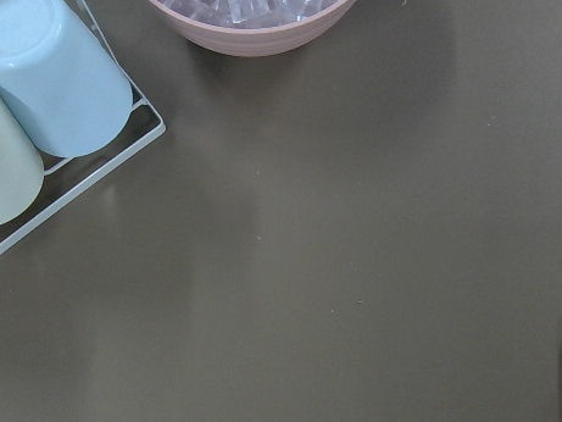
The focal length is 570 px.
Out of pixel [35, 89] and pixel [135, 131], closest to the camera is pixel [35, 89].
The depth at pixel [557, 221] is 447 mm.
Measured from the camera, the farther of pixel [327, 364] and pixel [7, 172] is pixel [327, 364].
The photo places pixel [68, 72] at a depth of 312 mm.
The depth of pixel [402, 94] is 469 mm.
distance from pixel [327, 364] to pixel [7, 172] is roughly 253 mm
